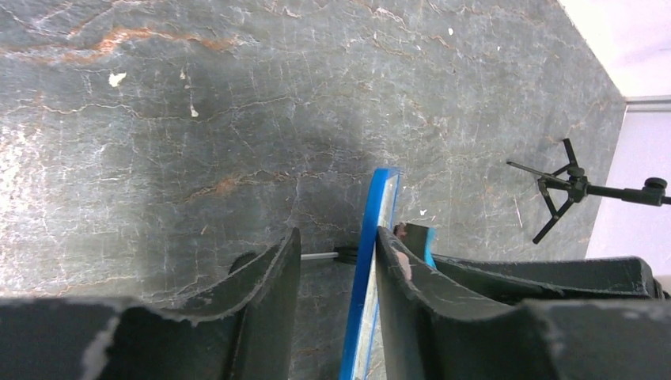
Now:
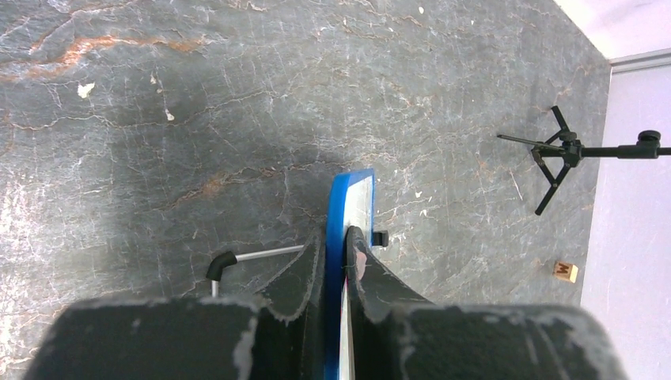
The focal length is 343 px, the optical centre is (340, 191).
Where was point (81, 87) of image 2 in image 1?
[112, 76]
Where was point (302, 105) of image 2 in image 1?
[323, 114]
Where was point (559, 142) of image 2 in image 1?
[566, 175]
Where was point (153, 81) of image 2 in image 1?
[183, 76]
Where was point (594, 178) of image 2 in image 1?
[594, 213]
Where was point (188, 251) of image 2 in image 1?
[195, 246]
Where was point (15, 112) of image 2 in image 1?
[47, 94]
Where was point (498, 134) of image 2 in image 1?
[508, 161]
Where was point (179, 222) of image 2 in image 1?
[190, 216]
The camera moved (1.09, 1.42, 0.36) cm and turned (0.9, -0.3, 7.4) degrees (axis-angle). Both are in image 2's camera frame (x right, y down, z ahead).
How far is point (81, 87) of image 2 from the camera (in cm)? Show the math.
Same point in image 1: (112, 76)
Lens distortion: small
With the camera's turn undone = (112, 76) rotated by (-0.9, 0.3, -7.4) degrees = (103, 112)
Shift in y = 112 − 87 = 25 px
Pixels from centre = 112 − 191 = -79 px
Depth = (focal length × move down − pixels from centre × move ahead) ÷ shift = (343 × 1.42 − (-79) × 0.36) ÷ 25 = (487.06 − (-28.44)) ÷ 25 = 515.5 ÷ 25 = 20.6 cm
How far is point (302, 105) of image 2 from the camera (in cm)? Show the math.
Same point in image 1: (323, 114)
Lens distortion: small
With the camera's turn undone = (323, 114) rotated by (-0.9, 0.3, -7.4) degrees = (315, 122)
Shift in y = 122 − 105 = 17 px
Pixels from centre = 122 − 191 = -69 px
Depth = (focal length × move down − pixels from centre × move ahead) ÷ shift = (343 × 1.42 − (-69) × 0.36) ÷ 17 = (487.06 − (-24.84)) ÷ 17 = 511.9 ÷ 17 = 30.1 cm
